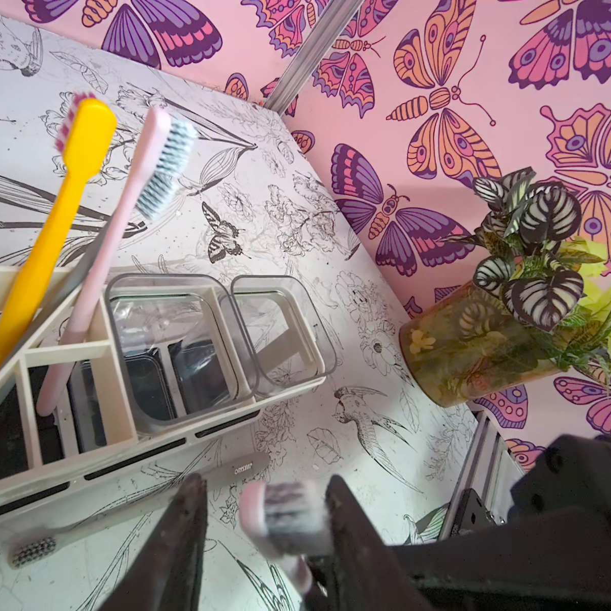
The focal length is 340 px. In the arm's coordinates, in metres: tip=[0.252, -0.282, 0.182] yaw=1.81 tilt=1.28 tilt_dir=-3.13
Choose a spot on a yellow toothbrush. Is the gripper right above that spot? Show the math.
Yellow toothbrush: at (88, 128)
Going straight down, the gripper lands at: (92, 565)
Gap right in the image ≈ -0.081 m
Gap up in the image ≈ 0.090 m
Image right, in the arm's axes = (cos(yaw), sin(yaw)) = (cos(1.81), sin(1.81)) = (-0.237, 0.972)
Image up, in the arm's axes = (-sin(yaw), cos(yaw)) = (-0.972, -0.237)
Move = gap right × image right + gap up × image up = -0.081 × (-0.237, 0.972) + 0.090 × (-0.972, -0.237) = (-0.068, -0.100) m
Target = tip + move = (0.252, -0.282) + (-0.068, -0.100) = (0.184, -0.382) m
Length of the move = √((-0.068)² + (-0.100)²) = 0.121 m
Lined up (within 0.02 m)? 0.121 ≥ 0.02, so no
